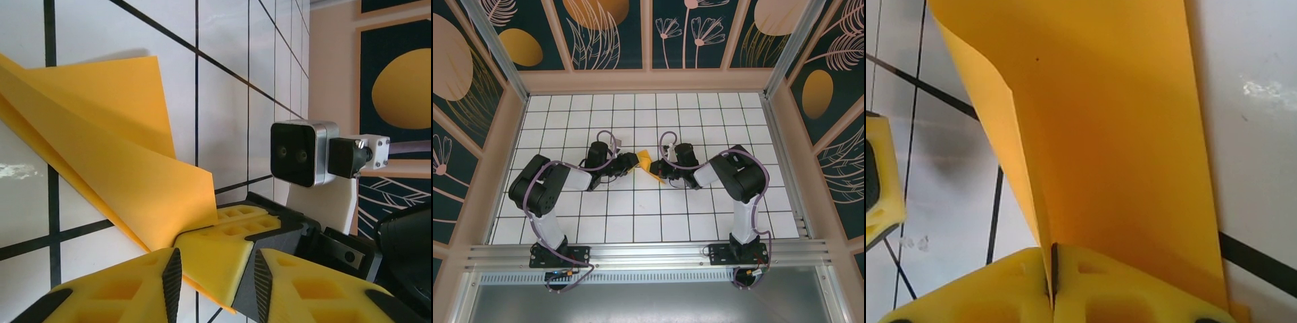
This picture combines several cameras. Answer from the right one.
Question: How much approach distance remains between the fingertips and the paper at (1100, 90)? Answer in a sentence.
Answer: The forward distance from the fingertips along the gripper's pointing direction to the paper at (1100, 90) is 0.023 meters.

Question: Gripper needs to face the paper at (1100, 90). What's the shift across and up/down? Answer in a sentence.
Answer: Relative to where the gripper currently aims, the paper at (1100, 90) lies 0.011 meters right and 0.031 meters up.

